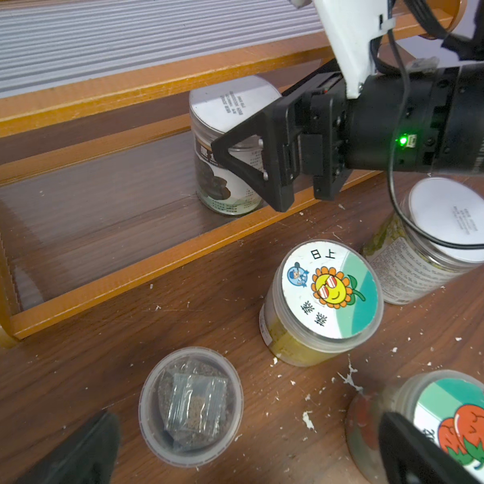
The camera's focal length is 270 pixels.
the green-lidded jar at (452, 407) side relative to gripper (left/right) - right
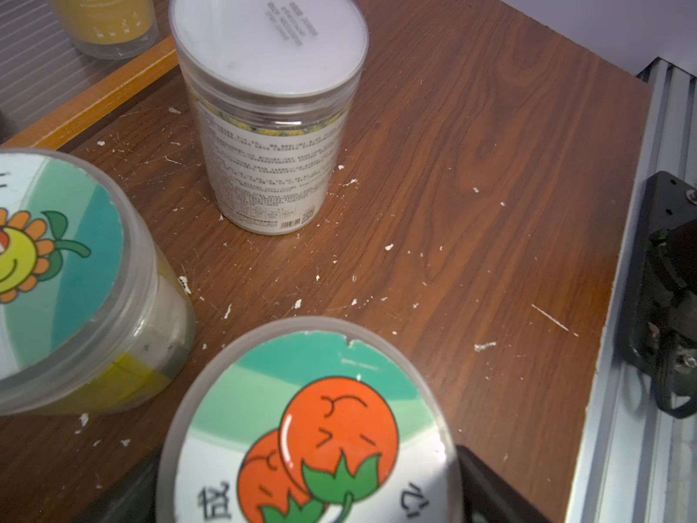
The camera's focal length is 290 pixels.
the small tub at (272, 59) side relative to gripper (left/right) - left
